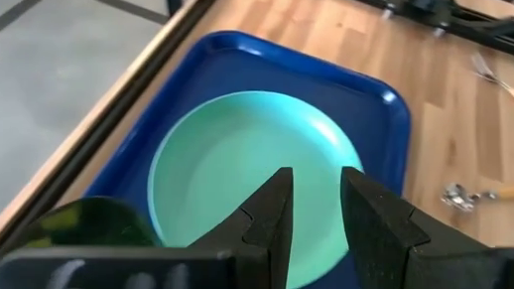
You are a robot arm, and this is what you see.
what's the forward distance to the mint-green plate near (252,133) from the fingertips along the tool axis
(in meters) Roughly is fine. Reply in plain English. The forward distance from the fingertips along the gripper's axis to the mint-green plate near (252,133) is 0.32 m.
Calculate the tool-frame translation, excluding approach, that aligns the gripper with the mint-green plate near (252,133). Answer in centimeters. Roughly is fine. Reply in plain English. In the tool frame, pointing the fingers straight at the mint-green plate near (252,133) calls for a shift of 6 cm to the left and 11 cm down.
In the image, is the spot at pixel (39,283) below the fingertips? Yes.
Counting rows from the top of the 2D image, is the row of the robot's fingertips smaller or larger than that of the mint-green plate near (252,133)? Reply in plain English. The row number is larger for the robot's fingertips.
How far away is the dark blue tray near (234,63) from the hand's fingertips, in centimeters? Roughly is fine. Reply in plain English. The distance separating the dark blue tray near (234,63) from the fingertips is 44 cm.
